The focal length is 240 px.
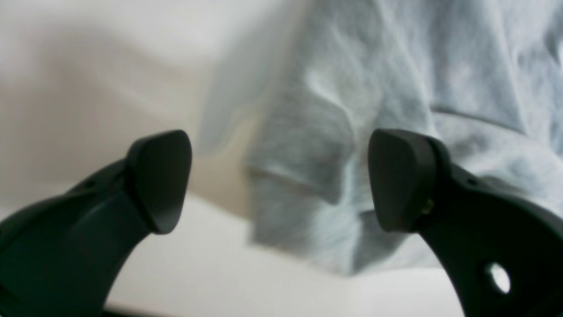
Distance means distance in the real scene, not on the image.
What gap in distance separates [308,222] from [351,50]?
10.7cm

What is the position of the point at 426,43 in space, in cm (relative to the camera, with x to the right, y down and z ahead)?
(9.2, -7.3, 15.0)

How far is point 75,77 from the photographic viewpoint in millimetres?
117

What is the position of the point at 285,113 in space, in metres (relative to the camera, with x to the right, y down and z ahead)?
(0.003, -0.026, 0.138)

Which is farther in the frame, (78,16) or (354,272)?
(354,272)

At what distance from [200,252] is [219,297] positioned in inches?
1.20

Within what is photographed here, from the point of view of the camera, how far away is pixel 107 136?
124mm

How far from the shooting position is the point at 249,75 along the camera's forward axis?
13.7 centimetres

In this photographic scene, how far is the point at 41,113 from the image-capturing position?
116mm

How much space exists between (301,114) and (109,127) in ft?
0.329

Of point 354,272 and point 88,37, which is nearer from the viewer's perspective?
point 88,37

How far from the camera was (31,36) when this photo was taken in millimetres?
111

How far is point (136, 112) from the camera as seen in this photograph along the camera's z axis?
125 millimetres

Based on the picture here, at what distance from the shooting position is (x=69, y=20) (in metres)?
0.113

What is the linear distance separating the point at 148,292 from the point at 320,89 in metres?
0.150

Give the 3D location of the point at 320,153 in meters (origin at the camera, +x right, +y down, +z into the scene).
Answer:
(0.023, -0.003, 0.141)

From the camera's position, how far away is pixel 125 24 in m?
0.119

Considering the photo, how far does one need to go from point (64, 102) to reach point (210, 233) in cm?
9.7

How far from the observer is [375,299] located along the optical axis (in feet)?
0.540

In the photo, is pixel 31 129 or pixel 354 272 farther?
pixel 354 272

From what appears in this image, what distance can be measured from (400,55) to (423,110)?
0.131 ft
